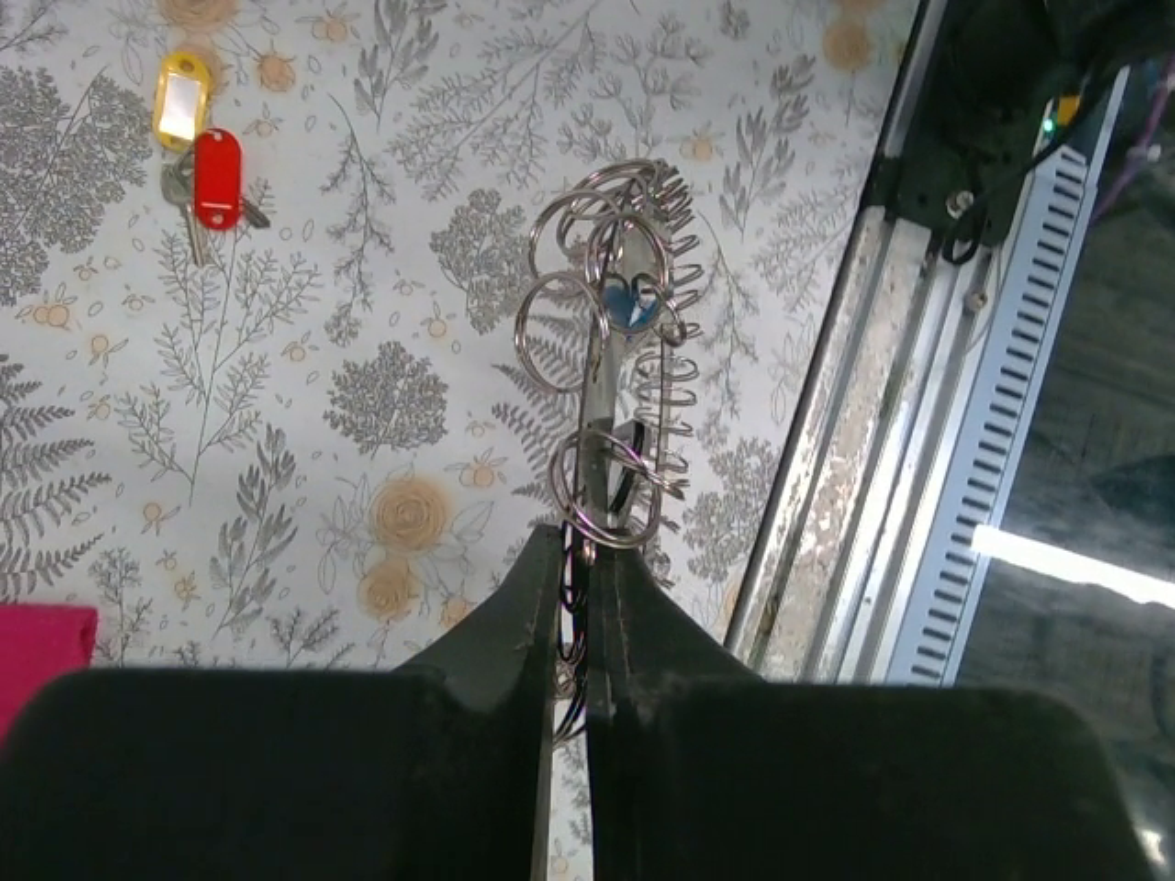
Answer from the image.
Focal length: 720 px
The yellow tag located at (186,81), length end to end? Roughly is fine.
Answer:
5 cm
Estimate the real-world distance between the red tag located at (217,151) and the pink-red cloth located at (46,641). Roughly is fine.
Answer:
25 cm
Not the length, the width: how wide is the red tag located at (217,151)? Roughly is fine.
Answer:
2 cm
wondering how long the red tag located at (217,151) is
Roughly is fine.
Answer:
5 cm
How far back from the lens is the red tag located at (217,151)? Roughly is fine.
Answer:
35 cm
